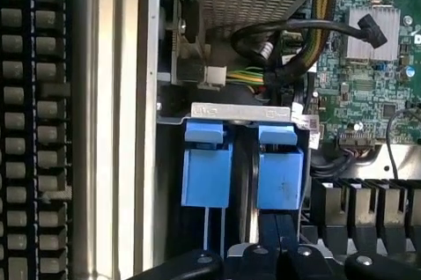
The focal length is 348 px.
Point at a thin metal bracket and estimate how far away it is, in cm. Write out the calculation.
Pixel: (248, 112)
Endpoints: (191, 111), (290, 116)
Span in the image = √((290 - 191)² + (116 - 111)²) = 99 px
True span ≈ 4.4 cm
Depth = focal length × true span / span in the image = 348 × 4.4 / 99 = 15.5 cm
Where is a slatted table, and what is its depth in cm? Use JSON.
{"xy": [111, 88], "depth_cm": 29.7}
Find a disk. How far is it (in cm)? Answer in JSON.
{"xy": [281, 177], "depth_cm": 15.9}
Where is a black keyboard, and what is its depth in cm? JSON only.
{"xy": [18, 134], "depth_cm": 26.6}
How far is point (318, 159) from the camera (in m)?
0.304
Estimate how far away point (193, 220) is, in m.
0.185
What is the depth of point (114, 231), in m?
0.309
